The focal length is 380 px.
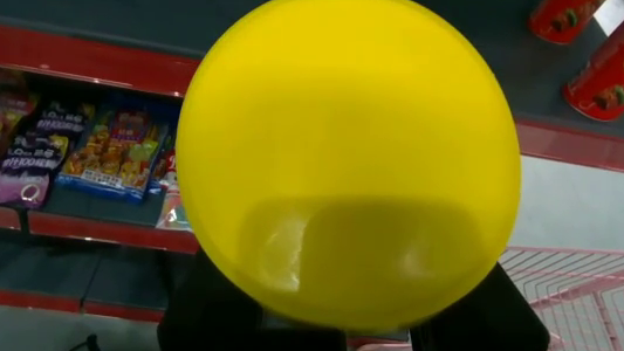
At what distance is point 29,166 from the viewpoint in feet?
2.27

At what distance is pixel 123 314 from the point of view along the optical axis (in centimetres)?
100.8

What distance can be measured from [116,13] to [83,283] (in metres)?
0.87

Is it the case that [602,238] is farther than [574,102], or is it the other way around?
[602,238]

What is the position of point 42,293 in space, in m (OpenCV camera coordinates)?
(-0.705, 0.308, 0.983)

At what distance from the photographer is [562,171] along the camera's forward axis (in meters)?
1.63

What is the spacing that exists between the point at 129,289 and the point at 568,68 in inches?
42.03

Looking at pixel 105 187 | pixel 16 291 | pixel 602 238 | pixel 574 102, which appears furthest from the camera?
pixel 602 238

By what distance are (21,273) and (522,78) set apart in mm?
1217

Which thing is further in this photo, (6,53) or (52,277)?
(52,277)

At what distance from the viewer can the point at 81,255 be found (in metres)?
1.03

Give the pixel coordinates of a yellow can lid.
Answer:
(348, 152)

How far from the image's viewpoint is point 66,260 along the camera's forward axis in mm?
1025

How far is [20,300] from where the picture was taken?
0.99m

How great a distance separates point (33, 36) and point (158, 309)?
32.84 inches

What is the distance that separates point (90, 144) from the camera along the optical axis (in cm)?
72.3

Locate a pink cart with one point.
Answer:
(616, 302)

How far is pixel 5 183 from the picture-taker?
669mm

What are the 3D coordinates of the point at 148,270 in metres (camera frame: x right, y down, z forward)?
(-0.449, 0.262, 1.043)
